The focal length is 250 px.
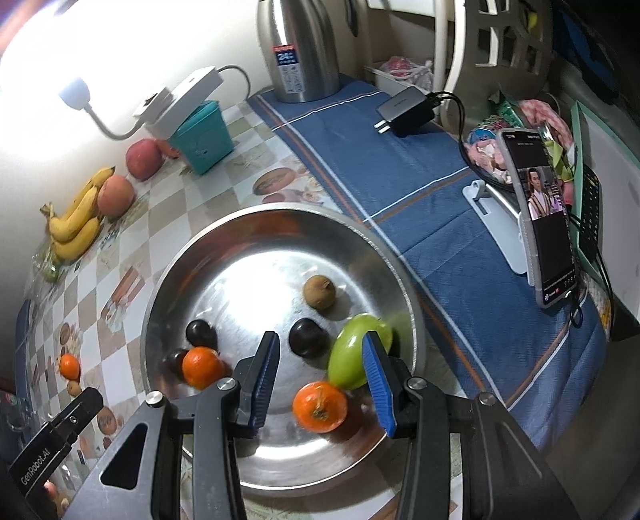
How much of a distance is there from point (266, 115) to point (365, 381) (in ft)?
1.350

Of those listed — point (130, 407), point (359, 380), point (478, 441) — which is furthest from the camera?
point (130, 407)

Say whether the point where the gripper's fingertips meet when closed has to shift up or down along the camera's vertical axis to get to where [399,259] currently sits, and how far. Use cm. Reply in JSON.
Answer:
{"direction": "up", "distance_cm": 5.0}

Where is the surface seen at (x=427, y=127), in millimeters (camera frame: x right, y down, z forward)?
(156, -213, 280)

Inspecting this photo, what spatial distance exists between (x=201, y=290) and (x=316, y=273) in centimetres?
11.3

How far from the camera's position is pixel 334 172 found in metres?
0.260

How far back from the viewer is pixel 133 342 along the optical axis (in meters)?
0.213

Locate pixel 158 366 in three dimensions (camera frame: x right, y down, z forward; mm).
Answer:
(-145, 83, 177)

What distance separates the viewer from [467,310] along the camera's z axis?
0.177m

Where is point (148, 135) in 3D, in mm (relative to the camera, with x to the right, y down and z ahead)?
(-319, -261, 322)

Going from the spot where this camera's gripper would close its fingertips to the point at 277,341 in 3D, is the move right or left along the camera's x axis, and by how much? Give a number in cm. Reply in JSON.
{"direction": "left", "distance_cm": 2.1}

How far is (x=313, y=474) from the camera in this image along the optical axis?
0.126m

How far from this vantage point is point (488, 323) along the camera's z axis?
0.169 m

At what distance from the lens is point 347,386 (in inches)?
5.88

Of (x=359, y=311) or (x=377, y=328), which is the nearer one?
(x=377, y=328)

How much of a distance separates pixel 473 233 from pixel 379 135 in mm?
176

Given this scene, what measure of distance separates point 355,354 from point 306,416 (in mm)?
52

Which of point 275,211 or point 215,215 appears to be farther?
point 215,215

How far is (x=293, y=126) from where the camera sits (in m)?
0.315

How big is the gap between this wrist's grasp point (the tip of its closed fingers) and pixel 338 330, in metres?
0.062

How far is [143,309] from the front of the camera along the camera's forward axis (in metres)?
0.227

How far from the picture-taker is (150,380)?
0.163 metres

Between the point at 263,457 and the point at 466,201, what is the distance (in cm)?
30.9

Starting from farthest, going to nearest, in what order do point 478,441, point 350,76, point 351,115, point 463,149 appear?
point 350,76 → point 351,115 → point 463,149 → point 478,441

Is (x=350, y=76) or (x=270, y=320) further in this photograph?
(x=350, y=76)

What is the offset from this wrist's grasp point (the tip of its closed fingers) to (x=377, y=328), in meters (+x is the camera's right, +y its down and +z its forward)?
(0.037, -0.002, 0.025)

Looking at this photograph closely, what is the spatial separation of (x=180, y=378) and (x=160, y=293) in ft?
0.265
